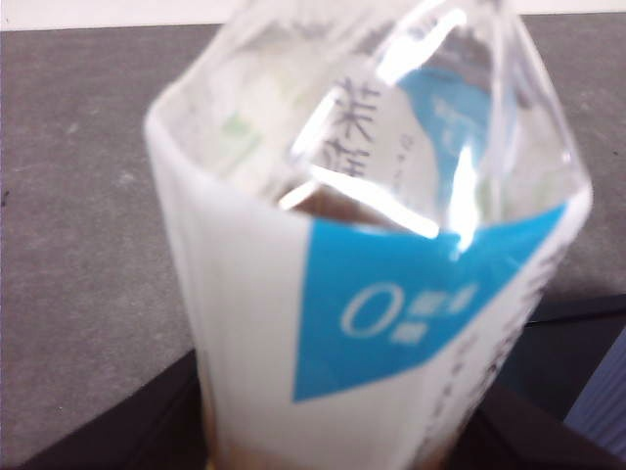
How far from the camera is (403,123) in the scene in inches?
8.67

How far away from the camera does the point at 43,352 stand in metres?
0.23

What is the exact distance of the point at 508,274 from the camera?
6.73 inches

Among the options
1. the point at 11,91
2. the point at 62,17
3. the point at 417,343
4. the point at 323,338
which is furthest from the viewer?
the point at 62,17

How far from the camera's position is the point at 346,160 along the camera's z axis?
0.19 metres

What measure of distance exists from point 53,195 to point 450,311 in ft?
0.98

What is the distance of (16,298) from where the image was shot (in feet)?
0.84

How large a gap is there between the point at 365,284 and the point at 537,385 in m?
0.14

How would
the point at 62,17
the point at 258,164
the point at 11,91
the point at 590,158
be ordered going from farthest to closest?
the point at 62,17, the point at 11,91, the point at 590,158, the point at 258,164

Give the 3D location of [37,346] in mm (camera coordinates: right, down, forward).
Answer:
(-149, 58, 236)

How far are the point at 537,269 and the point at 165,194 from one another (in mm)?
185

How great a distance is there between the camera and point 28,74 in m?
0.44

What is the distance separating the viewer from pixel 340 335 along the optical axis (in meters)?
0.09

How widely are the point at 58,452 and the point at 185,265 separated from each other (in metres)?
0.11

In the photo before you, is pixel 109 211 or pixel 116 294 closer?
pixel 116 294

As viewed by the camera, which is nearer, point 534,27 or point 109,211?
point 109,211

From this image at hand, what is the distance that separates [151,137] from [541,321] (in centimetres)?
24.7

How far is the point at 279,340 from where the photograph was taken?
0.234 ft

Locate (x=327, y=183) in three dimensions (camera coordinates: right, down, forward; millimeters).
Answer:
(3, -21, 178)

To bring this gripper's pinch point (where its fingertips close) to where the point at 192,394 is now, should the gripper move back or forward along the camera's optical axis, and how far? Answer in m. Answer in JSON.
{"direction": "back", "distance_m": 0.030}

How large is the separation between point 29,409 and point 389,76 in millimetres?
247

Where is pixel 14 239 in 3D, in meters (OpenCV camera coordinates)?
(-0.197, 0.002, 0.288)

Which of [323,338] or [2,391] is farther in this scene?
[2,391]

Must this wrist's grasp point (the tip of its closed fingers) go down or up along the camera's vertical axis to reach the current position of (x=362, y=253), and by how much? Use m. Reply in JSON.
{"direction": "up", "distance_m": 0.025}

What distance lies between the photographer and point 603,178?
34.6 centimetres

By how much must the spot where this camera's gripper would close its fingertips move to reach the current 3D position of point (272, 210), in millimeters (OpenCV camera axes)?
(-16, -38, 18)

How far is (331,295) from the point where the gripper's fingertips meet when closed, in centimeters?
1.8
